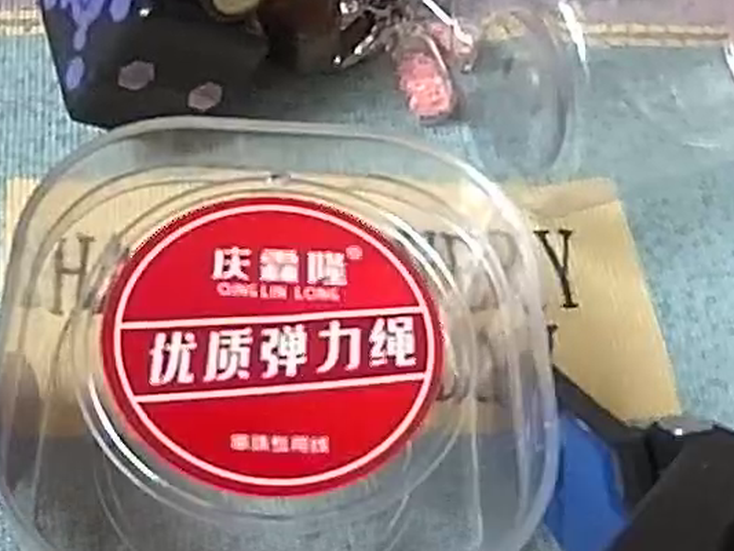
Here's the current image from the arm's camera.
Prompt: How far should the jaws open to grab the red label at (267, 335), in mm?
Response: 41 mm

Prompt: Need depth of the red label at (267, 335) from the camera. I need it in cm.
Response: 12.3 cm

